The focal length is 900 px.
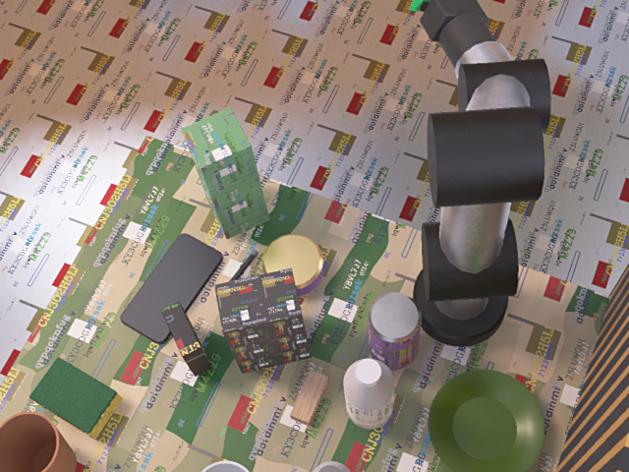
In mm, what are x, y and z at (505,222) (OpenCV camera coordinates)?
(211, -15, 991)

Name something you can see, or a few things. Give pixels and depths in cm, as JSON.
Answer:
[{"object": "sponge", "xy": [76, 397], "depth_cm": 117.7}, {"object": "block", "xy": [310, 397], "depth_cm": 117.1}]

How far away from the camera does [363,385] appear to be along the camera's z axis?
3.460ft

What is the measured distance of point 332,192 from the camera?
7.461ft

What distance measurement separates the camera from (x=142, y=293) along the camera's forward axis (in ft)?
4.150

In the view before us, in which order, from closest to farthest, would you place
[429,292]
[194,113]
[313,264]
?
1. [429,292]
2. [313,264]
3. [194,113]

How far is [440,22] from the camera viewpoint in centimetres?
122.9

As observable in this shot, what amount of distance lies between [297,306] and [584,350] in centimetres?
40.5

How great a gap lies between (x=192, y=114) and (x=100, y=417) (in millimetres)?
1361

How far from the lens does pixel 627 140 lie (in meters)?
2.282

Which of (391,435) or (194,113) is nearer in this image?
(391,435)

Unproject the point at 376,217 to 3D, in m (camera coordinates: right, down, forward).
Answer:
(0.091, -0.026, 1.301)

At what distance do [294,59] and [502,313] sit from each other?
1.436 metres

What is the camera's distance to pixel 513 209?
2.218 metres

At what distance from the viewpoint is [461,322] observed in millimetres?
1186

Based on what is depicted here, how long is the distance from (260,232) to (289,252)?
2.97 inches

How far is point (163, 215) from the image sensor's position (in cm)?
132.6

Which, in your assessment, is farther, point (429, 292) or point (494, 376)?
point (494, 376)
